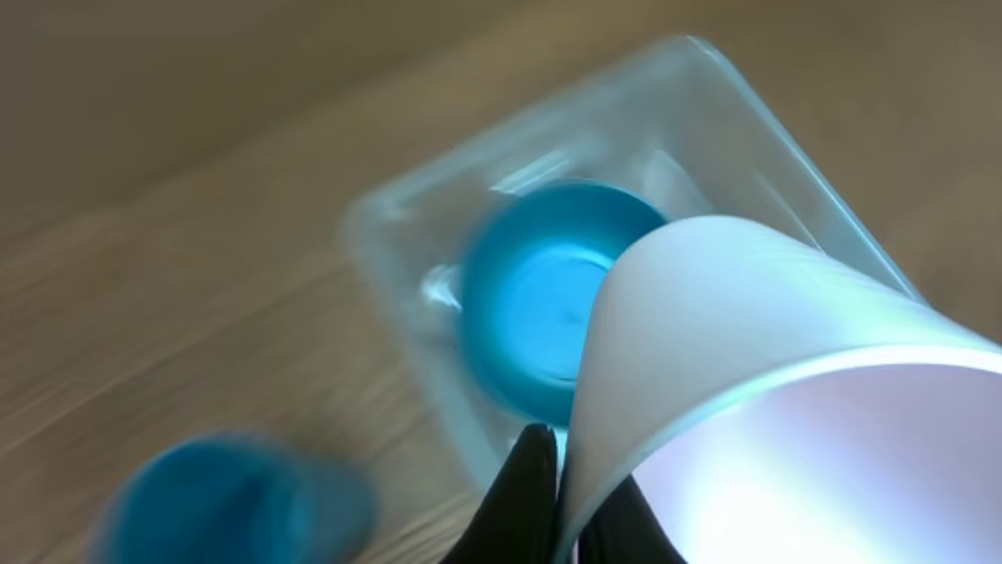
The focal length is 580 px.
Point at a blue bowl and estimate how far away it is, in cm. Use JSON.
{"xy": [546, 248], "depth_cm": 44.8}
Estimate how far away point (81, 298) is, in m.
0.479
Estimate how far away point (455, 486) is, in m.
0.431
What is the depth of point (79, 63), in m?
0.517
